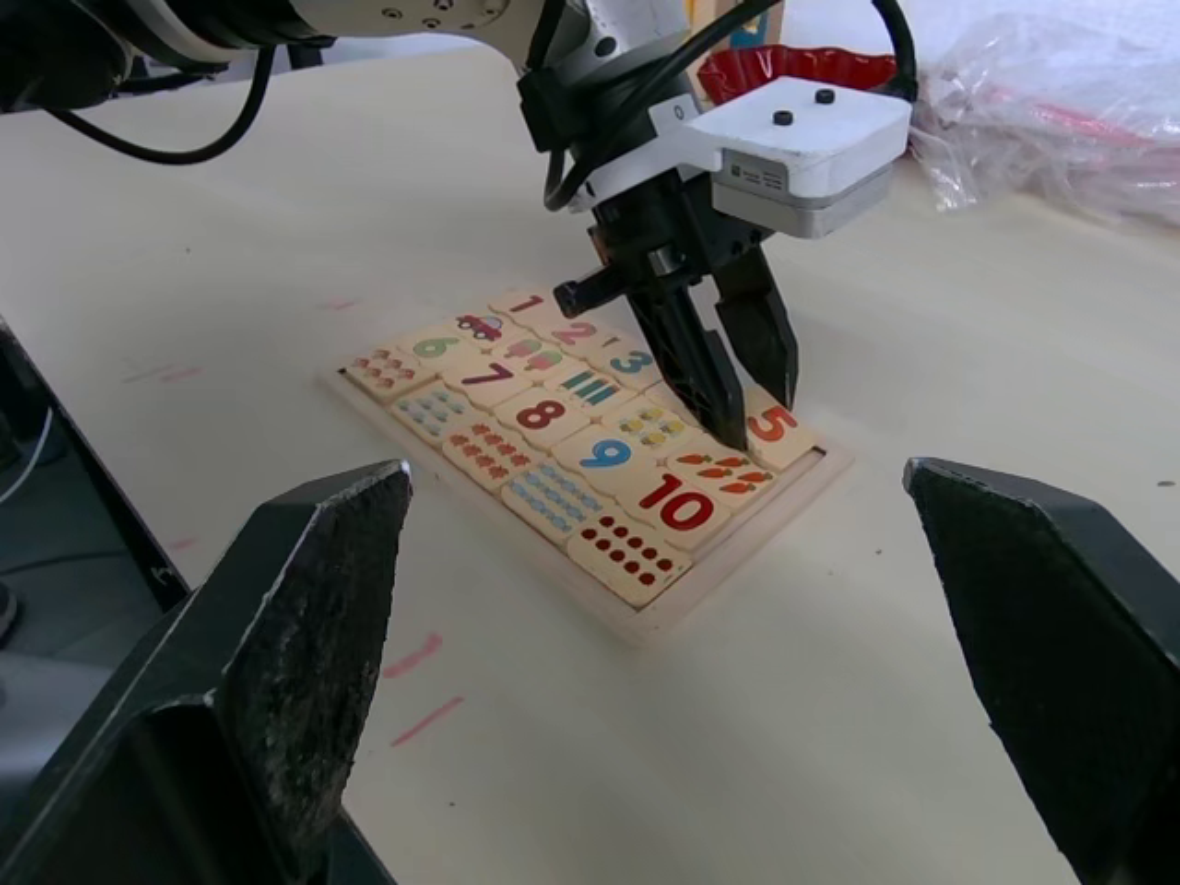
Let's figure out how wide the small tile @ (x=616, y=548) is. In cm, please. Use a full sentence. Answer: The small tile @ (x=616, y=548) has a width of 3.6 cm.
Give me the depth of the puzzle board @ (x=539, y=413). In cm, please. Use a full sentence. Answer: Along the camera's viewing axis, the puzzle board @ (x=539, y=413) is 30.4 cm out.
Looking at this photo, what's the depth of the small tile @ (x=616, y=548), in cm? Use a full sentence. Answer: The camera is separated from the small tile @ (x=616, y=548) by 24.8 cm.
